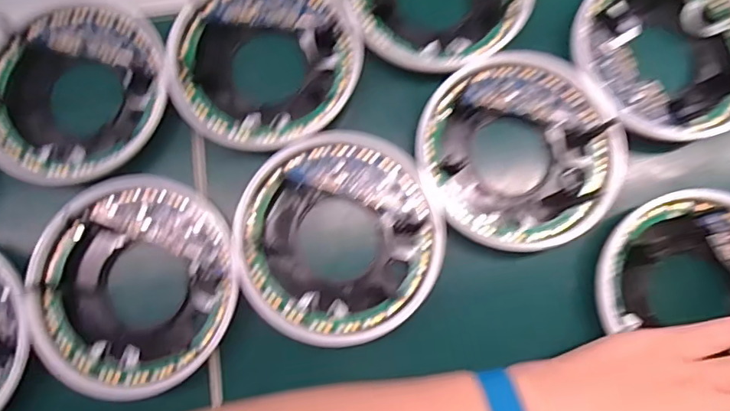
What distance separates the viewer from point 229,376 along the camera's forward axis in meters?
0.322

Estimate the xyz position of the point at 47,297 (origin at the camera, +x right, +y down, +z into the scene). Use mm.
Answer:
(-205, 59, 306)

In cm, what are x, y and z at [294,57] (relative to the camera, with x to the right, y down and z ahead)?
(-5.4, -11.2, 36.4)

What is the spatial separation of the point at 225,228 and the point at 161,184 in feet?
0.177

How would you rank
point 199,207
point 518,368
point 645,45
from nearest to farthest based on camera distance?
point 518,368 → point 199,207 → point 645,45

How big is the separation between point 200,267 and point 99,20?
0.197 meters

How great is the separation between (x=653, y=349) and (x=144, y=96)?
1.189 ft

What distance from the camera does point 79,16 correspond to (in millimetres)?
343

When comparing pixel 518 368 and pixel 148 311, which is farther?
pixel 148 311

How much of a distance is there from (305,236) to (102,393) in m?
0.158

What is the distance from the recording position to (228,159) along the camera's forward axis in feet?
1.172

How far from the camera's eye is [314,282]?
1.074 feet

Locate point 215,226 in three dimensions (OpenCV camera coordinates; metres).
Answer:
(-0.099, 0.014, 0.318)

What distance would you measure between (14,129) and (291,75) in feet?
0.646

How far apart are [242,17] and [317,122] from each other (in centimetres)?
9.7

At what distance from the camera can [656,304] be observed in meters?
0.356

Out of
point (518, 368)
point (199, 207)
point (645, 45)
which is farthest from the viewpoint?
point (645, 45)

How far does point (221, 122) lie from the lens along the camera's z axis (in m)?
0.330

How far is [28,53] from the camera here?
1.105ft

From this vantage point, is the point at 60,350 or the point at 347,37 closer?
the point at 60,350

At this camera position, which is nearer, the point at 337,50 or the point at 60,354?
the point at 60,354

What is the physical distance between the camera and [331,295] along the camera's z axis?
0.327 metres

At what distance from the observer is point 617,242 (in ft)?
1.079
